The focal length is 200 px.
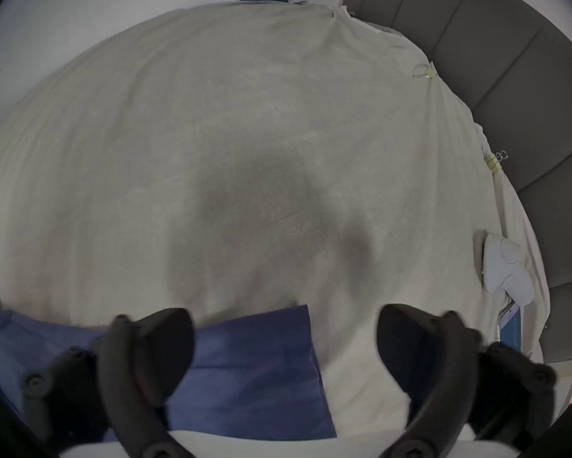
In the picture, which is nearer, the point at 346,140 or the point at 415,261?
the point at 415,261

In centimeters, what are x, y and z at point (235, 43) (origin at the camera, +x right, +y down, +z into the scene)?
(-8.0, -28.4, 22.1)

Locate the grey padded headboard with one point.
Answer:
(547, 115)

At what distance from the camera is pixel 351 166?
162 millimetres

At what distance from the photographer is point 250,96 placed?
180 mm

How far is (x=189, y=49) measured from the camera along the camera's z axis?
8.36 inches

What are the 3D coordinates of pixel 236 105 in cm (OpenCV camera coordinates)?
(-5.0, -12.2, 17.4)

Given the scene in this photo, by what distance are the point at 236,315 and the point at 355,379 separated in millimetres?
99

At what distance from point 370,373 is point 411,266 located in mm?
89

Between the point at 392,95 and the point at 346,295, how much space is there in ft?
0.821

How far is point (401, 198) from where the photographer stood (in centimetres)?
15.8

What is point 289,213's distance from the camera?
146 mm

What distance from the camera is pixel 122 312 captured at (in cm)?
11.4

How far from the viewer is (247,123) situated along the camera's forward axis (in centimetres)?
16.8

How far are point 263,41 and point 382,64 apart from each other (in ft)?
0.644

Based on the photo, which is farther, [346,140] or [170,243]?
[346,140]

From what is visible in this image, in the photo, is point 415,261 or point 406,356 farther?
point 415,261

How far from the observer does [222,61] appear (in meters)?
0.200
